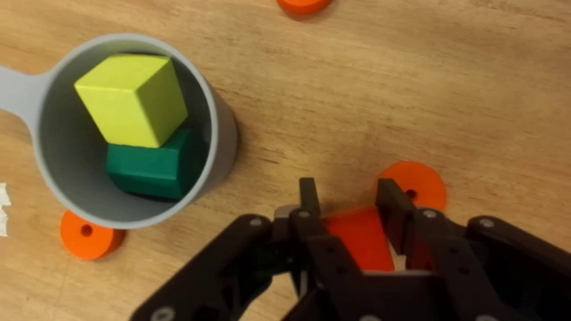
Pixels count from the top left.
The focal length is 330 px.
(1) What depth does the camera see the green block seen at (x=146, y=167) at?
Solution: 0.163m or so.
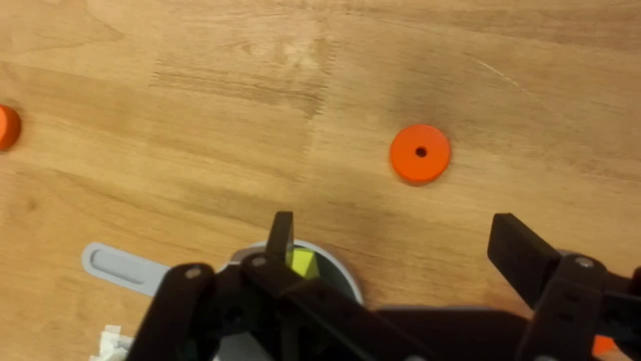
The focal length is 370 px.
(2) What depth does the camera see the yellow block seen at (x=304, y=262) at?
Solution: 0.195m or so.
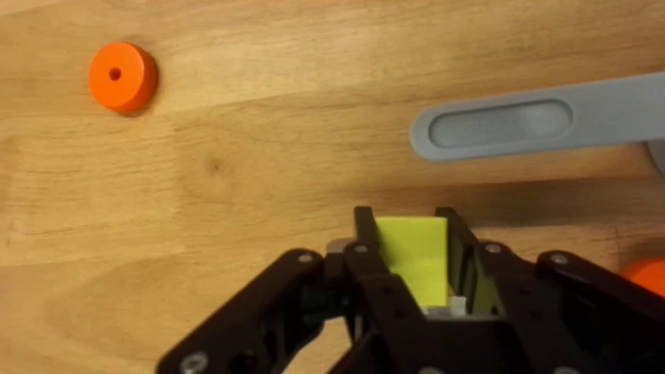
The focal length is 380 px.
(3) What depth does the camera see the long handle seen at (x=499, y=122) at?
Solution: 0.118m or so.
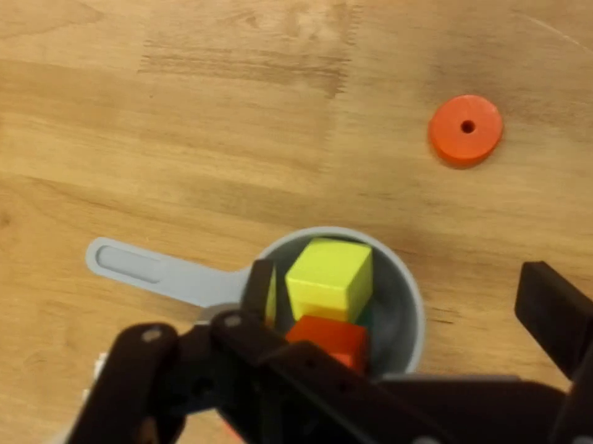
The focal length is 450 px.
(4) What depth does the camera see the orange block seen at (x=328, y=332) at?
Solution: 0.209m or so.
